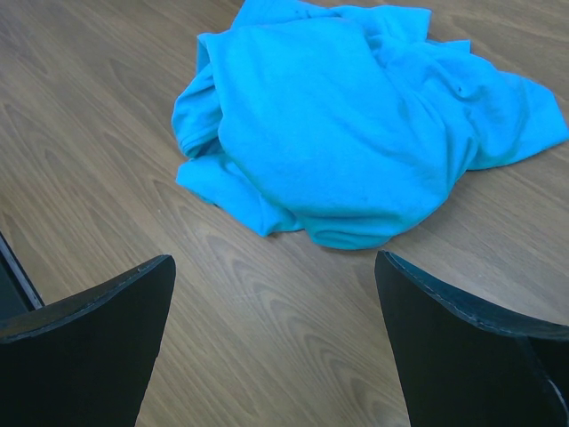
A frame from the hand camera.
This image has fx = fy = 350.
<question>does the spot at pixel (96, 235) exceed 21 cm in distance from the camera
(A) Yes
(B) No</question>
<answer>A</answer>
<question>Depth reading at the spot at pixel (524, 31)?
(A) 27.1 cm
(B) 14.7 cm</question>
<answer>A</answer>
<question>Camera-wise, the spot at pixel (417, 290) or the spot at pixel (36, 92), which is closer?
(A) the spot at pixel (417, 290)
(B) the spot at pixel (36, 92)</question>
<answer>A</answer>
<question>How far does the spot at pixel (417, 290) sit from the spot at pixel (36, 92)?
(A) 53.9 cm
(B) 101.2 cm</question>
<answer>A</answer>
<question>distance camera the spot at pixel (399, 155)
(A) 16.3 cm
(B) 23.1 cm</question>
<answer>B</answer>
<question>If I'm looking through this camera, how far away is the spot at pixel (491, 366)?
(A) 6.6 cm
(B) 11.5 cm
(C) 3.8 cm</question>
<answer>A</answer>
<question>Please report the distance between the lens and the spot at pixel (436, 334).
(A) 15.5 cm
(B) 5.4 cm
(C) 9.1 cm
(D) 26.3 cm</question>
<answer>C</answer>
